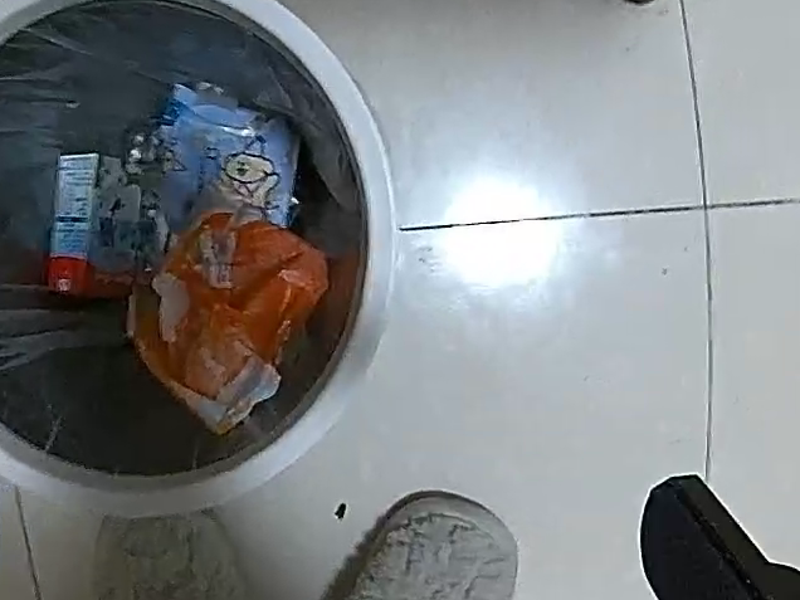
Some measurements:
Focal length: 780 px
Q: Perspective aside, which is smaller, the orange bag at column 234, row 287 or the trash bin at column 39, row 384?
[A] the orange bag
[B] the trash bin
A: A
Q: The trash bin at column 39, row 384 stays put; if you carried the orange bag at column 234, row 287 there, would you move it right or left across the image?
[A] right
[B] left
A: B
Q: with the orange bag at column 234, row 287 as reference, is the trash bin at column 39, row 384 up or down in the image
[A] up
[B] down
A: B
